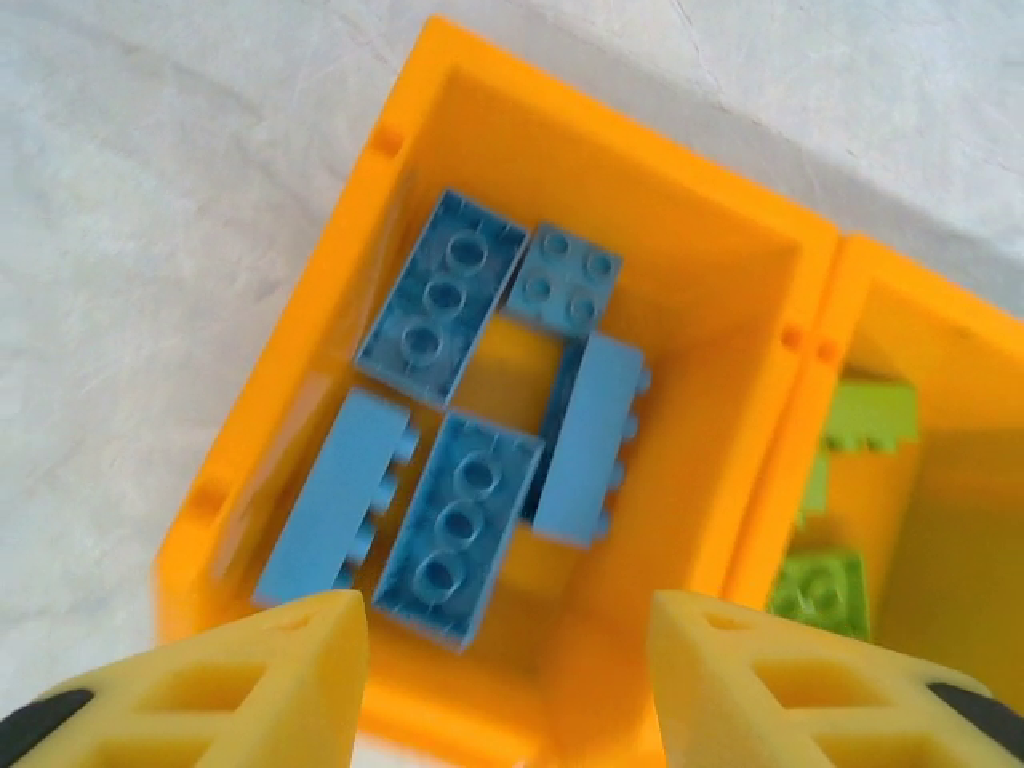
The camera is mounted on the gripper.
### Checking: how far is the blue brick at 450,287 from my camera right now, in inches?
about 7.8 in

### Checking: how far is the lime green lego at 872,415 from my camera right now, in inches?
about 8.3 in

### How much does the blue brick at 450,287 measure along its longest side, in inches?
about 2.5 in

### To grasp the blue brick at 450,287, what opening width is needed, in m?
about 0.030 m

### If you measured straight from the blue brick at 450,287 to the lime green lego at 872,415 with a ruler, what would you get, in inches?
about 5.9 in

